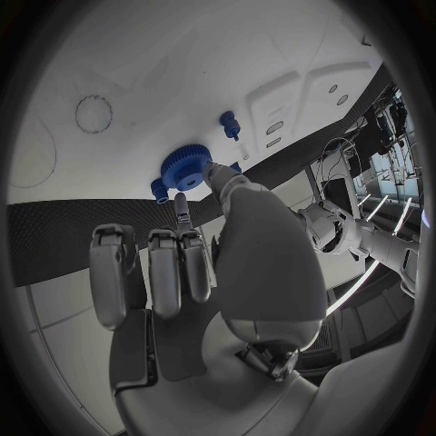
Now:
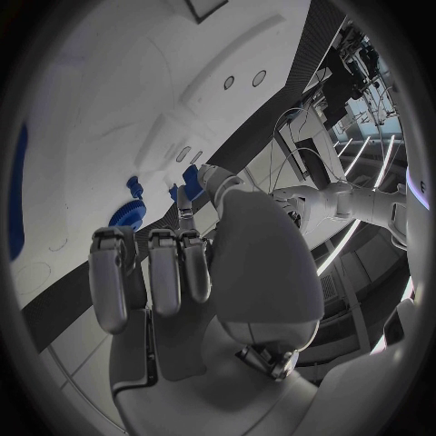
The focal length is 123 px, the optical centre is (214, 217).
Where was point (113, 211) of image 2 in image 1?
[188, 141]
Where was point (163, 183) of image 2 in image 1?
[237, 151]
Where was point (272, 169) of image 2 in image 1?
[295, 201]
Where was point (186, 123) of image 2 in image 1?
[295, 99]
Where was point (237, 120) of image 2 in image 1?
[309, 128]
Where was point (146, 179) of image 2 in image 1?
hidden
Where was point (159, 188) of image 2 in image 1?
[230, 155]
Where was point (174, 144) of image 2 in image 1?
[278, 111]
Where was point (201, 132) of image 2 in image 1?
[293, 118]
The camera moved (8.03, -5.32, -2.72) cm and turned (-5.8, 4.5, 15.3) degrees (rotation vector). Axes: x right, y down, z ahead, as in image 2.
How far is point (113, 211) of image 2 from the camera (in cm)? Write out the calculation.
Match in image 1: (188, 141)
Lens distortion: too large to triangulate
Estimated depth ≈ 12.8 cm
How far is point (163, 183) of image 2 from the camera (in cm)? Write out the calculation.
Match in image 1: (237, 151)
Lens distortion: too large to triangulate
Estimated depth ≈ 18.6 cm
